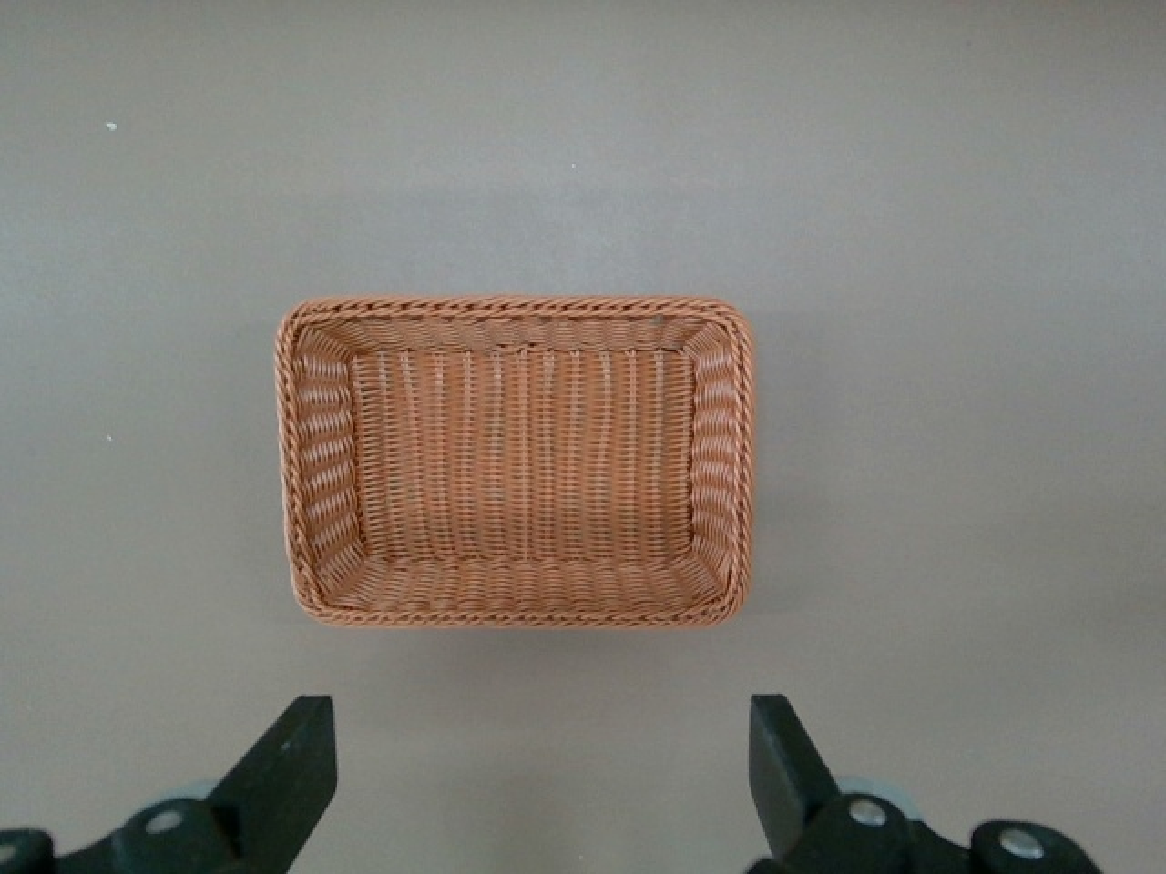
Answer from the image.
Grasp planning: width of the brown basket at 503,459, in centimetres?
24.3 cm
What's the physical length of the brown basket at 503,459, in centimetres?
34.2 cm
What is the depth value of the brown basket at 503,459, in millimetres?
574 mm
